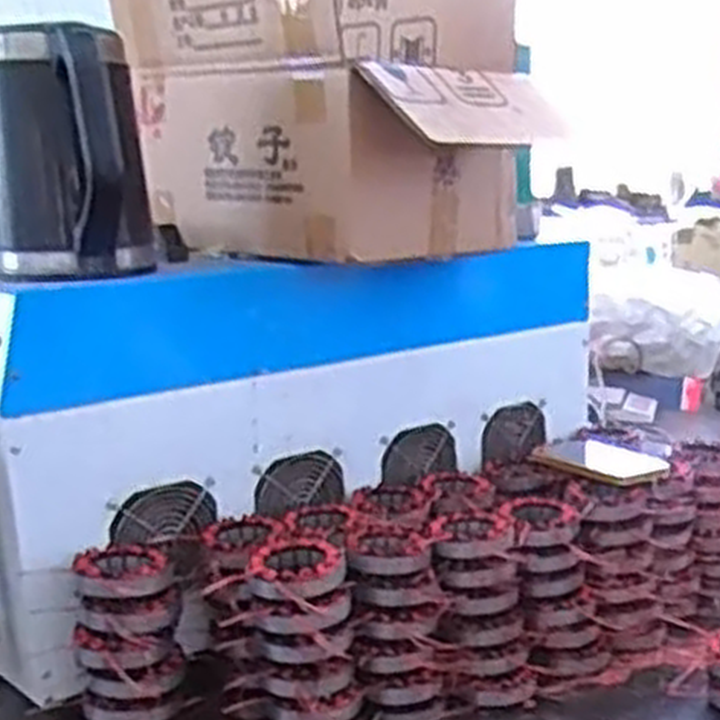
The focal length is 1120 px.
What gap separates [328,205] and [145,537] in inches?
14.31

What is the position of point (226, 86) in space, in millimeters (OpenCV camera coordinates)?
(-130, -273, 1183)

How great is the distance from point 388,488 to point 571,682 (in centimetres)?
29.7

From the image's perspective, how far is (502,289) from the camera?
1.341m

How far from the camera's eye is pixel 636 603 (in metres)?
1.170

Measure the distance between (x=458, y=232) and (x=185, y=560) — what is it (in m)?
0.434

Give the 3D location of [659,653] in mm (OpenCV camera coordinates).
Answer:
(327, 320, 1168)

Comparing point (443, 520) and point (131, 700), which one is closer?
point (131, 700)

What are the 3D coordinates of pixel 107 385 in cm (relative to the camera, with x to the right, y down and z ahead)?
(-22.7, 2.5, 105.7)

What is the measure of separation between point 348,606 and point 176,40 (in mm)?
617

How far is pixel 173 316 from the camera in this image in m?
1.076

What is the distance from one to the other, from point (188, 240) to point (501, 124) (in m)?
0.361

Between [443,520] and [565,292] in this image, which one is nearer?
[443,520]

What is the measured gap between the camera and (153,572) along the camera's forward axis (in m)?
1.032

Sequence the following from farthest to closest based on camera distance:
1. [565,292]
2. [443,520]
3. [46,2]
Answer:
[46,2]
[565,292]
[443,520]

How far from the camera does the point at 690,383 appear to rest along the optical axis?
2.291 metres

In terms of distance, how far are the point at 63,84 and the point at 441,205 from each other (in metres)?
0.369

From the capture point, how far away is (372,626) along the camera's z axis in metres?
1.029

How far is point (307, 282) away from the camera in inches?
45.34

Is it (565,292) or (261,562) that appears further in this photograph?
(565,292)

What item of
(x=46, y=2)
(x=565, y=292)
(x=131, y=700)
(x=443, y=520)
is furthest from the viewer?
(x=46, y=2)

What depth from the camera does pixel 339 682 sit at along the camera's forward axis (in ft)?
3.284

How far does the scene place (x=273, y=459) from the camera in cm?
117.3
